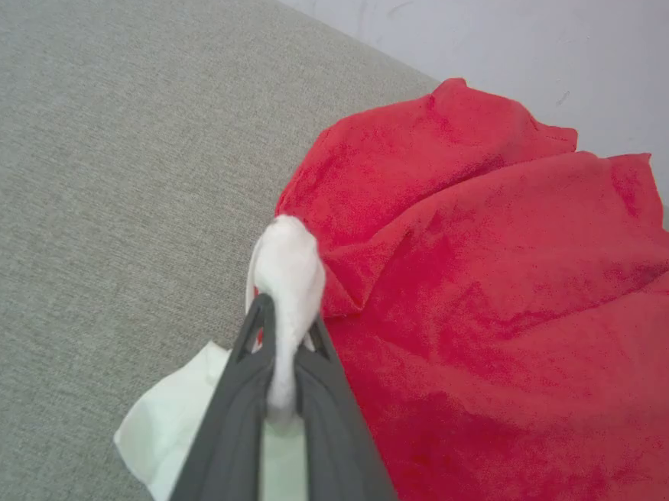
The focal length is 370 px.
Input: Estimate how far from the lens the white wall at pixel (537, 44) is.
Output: It's roughly 45.4 cm from the lens.
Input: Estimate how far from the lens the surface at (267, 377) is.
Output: It's roughly 7.5 cm from the lens.
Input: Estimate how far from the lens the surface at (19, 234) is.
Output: It's roughly 13.8 cm from the lens.
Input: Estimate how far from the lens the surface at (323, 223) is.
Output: It's roughly 18.7 cm from the lens.
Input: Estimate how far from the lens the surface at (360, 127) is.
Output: It's roughly 22.9 cm from the lens.
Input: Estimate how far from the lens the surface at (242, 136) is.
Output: It's roughly 20.8 cm from the lens.
